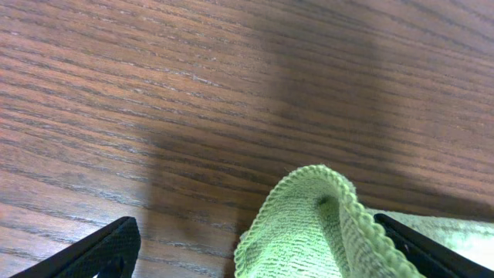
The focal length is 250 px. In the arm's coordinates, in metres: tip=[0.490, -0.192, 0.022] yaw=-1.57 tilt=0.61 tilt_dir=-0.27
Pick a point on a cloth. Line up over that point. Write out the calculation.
Cloth: pixel (314, 236)
Where the gripper would land: (235, 215)
Gap right in the image ≈ 0.038 m
Gap up in the image ≈ -0.010 m
Image right, in the arm's axes = (cos(yaw), sin(yaw)) = (cos(-1.57), sin(-1.57)) = (0.001, -1.000)
Image up, in the arm's axes = (-sin(yaw), cos(yaw)) = (1.000, 0.001)
Move = gap right · image right + gap up · image up = 0.038 · (0.001, -1.000) + (-0.010) · (1.000, 0.001) = (-0.010, -0.038) m
New position = tip + move = (0.490, -0.192) + (-0.010, -0.038) = (0.480, -0.230) m
Length of the move = √((-0.010)² + (-0.038)²) = 0.039 m
Lined up already (within 0.02 m)? 0.039 ≥ 0.02, so no
